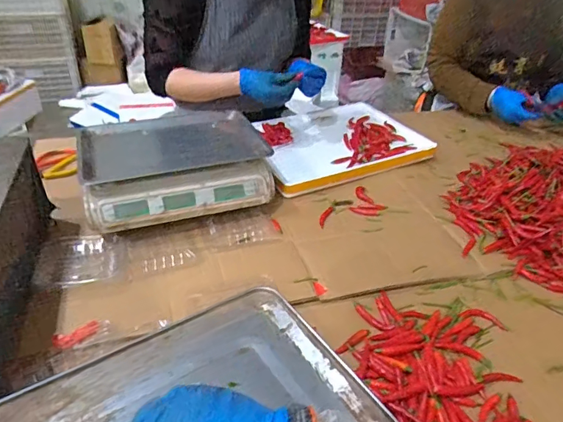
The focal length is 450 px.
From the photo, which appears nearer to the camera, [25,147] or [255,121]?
[25,147]

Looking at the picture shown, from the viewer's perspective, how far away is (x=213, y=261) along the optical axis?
2.390 feet

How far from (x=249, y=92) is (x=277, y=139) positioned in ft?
0.405

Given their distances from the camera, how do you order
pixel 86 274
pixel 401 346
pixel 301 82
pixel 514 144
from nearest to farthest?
pixel 401 346 < pixel 86 274 < pixel 301 82 < pixel 514 144

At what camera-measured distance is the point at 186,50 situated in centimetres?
102.0

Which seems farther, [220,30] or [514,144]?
[514,144]

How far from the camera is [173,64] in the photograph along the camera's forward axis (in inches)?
40.34

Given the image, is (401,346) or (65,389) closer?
(65,389)

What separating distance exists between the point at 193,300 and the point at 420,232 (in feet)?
1.338

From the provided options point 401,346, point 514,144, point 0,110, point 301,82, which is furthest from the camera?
point 0,110

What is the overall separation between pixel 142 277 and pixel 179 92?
0.511 meters

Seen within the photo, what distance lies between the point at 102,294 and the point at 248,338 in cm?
28.5

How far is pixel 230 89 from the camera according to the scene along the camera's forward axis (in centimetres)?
102.5

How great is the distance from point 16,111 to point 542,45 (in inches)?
87.63

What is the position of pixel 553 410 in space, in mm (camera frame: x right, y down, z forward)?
(328, 241, 547)

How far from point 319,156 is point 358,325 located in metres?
0.456

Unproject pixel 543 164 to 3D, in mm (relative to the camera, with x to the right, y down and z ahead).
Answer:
(505, -90, 876)

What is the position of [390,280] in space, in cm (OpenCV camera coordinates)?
(17.2, 11.0, 71.9)

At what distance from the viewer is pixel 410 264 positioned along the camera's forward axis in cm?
74.0

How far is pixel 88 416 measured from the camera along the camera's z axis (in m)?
0.419

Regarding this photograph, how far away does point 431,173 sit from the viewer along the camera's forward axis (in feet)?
3.308

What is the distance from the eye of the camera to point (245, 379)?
0.462 m

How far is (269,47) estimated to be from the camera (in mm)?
1099
